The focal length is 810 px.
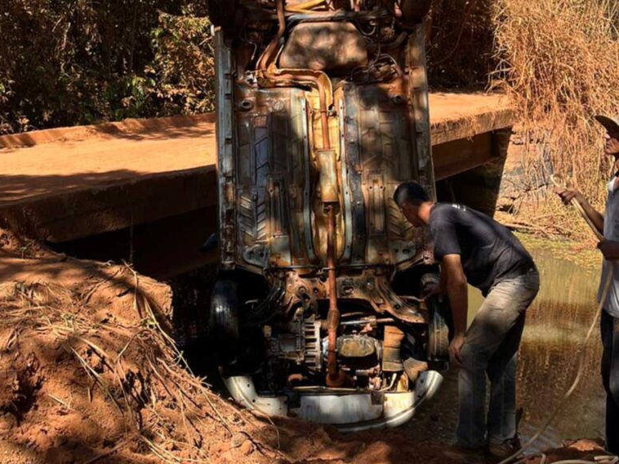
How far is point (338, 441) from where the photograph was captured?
187 inches

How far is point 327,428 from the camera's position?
213 inches

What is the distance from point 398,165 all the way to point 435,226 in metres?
2.33

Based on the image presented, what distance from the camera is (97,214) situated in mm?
6850

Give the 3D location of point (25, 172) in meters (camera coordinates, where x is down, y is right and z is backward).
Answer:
(-0.62, -2.97, -8.34)

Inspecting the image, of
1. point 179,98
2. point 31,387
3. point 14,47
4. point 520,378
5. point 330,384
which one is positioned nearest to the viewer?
point 31,387

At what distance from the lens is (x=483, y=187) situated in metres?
15.6

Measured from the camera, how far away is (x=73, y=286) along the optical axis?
446cm

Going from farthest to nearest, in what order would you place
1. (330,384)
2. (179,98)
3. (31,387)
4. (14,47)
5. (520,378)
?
(179,98)
(14,47)
(520,378)
(330,384)
(31,387)

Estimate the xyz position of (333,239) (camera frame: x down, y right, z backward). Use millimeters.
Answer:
(60, 187, -6382)

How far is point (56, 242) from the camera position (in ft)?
21.2

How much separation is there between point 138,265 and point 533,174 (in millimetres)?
9398

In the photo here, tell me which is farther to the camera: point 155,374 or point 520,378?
point 520,378

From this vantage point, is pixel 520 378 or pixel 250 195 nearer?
pixel 250 195

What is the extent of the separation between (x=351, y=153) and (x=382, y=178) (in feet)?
1.10

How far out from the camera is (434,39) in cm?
1898

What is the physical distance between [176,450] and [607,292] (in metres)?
2.55

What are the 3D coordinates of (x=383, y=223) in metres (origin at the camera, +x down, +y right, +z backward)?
(-0.07, 0.60, -6.63)

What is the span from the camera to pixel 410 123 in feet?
22.8

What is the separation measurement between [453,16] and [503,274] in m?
14.4

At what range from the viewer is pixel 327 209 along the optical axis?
21.7ft

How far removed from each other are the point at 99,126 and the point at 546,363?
711 cm

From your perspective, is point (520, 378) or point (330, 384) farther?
point (520, 378)
